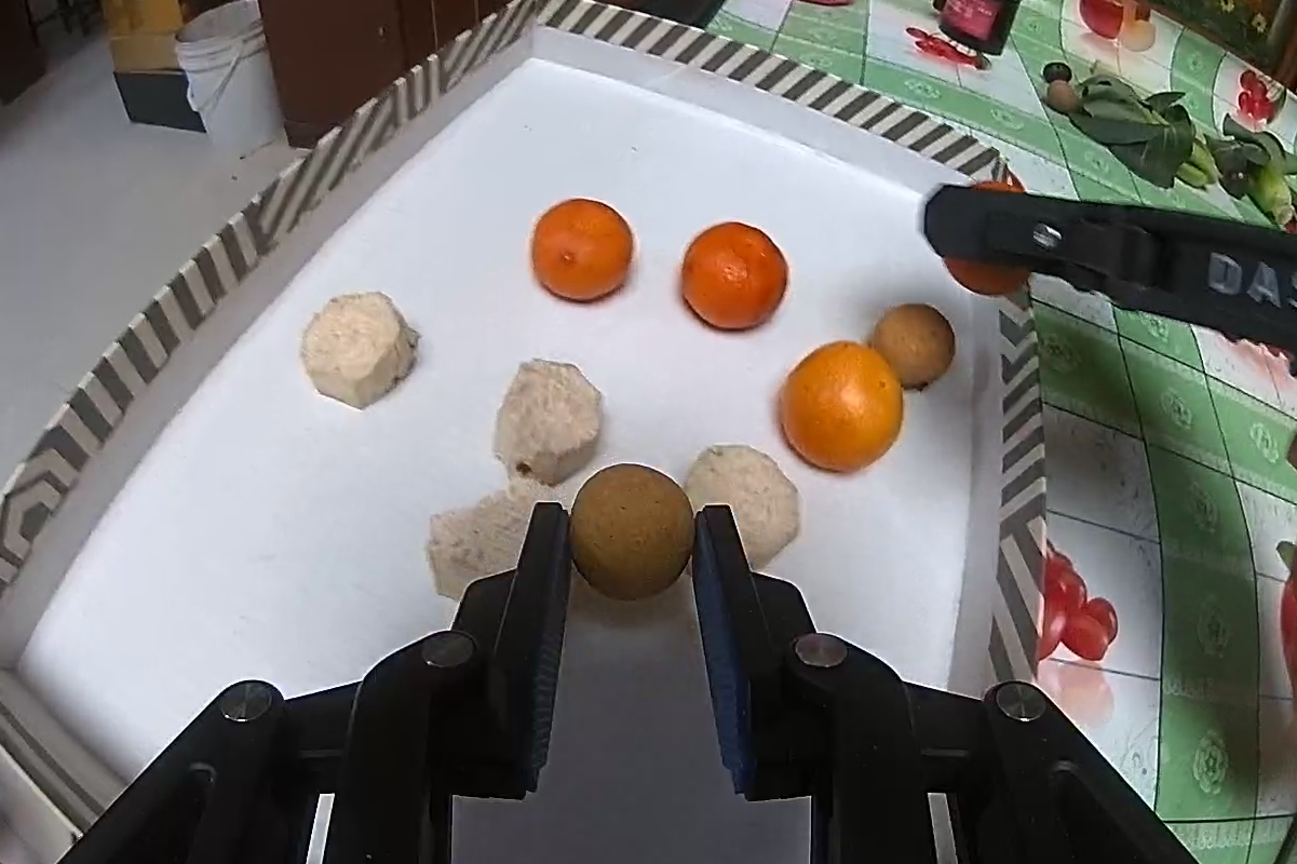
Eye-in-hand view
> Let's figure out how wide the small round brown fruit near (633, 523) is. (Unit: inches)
0.9 inches
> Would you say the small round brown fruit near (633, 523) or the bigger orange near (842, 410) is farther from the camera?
The bigger orange
